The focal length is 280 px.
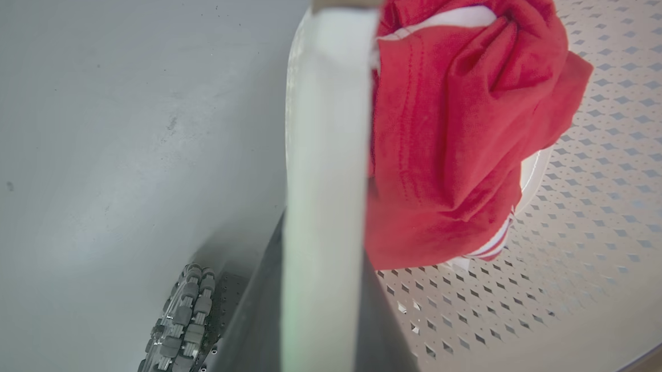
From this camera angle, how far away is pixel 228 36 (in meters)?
0.381

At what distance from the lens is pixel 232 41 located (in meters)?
0.383

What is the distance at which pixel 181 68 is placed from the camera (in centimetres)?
37.0

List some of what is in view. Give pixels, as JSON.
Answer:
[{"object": "white handle", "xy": [326, 130]}]

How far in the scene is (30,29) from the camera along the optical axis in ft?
1.050
